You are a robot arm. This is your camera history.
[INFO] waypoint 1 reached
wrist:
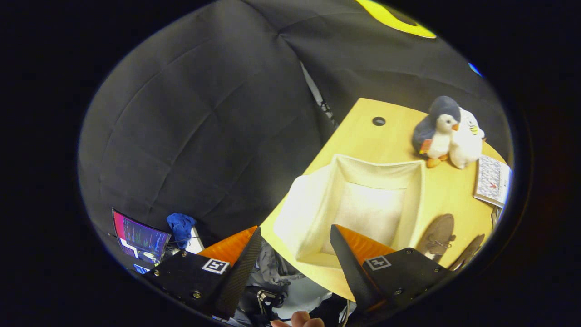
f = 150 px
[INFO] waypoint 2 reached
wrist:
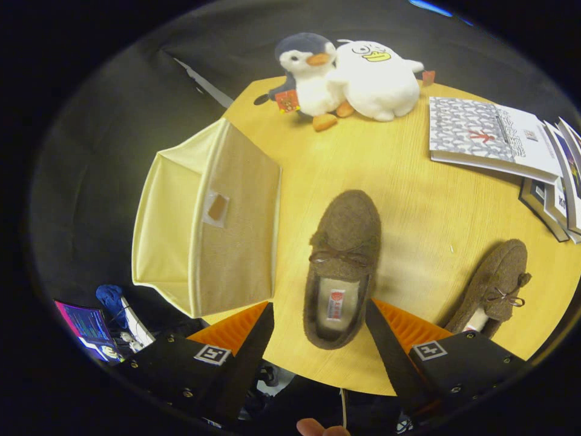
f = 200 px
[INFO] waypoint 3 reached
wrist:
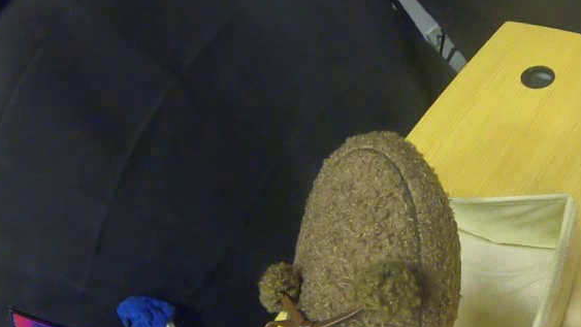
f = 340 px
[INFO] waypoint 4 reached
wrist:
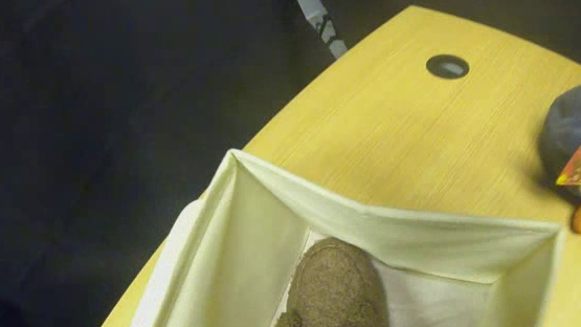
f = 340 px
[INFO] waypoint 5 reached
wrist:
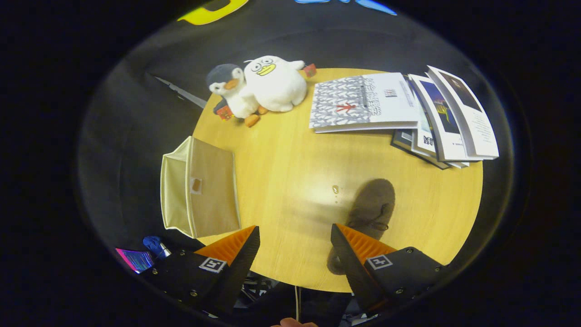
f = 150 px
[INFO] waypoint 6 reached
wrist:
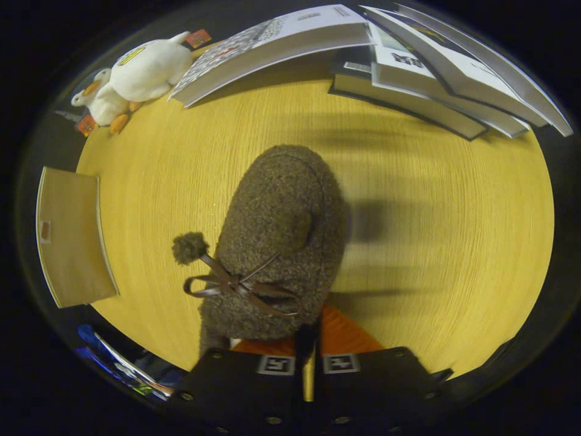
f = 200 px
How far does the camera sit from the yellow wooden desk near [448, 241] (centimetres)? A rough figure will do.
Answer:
That's 14 cm.
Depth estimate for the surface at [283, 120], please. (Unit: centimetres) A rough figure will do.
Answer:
The camera is 17 cm from the surface at [283, 120].
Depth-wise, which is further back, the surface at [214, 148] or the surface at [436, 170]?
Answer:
The farther one is the surface at [214, 148].
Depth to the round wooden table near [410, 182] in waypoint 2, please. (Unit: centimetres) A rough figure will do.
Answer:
26 cm.
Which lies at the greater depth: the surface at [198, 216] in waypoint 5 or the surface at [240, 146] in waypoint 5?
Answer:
I think the surface at [240, 146] in waypoint 5.
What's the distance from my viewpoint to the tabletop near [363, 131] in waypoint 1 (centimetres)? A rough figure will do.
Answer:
The depth is 50 cm.
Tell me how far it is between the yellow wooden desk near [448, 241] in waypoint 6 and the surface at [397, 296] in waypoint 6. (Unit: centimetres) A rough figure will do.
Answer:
About 8 cm.
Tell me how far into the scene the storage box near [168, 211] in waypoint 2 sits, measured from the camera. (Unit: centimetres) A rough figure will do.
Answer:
Looks like 33 cm.
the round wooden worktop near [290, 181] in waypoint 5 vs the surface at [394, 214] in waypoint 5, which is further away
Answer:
It's the round wooden worktop near [290, 181] in waypoint 5.
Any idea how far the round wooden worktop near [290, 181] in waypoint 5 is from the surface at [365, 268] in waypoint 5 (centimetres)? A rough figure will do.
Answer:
My estimate is 30 cm.
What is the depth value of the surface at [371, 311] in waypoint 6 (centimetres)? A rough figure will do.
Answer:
Approximately 15 cm.
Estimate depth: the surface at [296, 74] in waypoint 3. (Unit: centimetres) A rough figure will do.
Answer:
Its depth is about 80 cm.
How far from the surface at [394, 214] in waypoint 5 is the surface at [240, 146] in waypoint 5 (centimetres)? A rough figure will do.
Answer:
Roughly 47 cm in a straight line.
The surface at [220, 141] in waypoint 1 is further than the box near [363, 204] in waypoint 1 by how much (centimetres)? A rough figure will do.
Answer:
27 cm.
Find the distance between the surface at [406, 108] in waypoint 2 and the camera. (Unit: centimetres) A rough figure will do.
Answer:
The camera is 26 cm from the surface at [406, 108] in waypoint 2.
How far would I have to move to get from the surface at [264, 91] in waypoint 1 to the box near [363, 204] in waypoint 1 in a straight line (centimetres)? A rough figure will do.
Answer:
Looks like 70 cm.
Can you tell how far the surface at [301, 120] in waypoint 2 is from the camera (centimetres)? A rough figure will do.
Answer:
Approximately 39 cm.
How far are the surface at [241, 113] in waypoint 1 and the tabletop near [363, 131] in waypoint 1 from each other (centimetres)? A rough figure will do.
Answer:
54 cm
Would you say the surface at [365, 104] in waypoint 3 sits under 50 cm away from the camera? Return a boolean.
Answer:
false
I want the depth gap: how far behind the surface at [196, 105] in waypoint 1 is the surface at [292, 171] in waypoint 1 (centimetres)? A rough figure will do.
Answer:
The surface at [292, 171] in waypoint 1 sits 54 cm further back.
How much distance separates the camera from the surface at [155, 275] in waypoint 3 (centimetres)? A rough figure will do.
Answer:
Looks like 86 cm.
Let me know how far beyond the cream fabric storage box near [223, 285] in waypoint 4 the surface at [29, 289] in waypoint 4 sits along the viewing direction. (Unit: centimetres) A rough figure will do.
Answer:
About 41 cm.
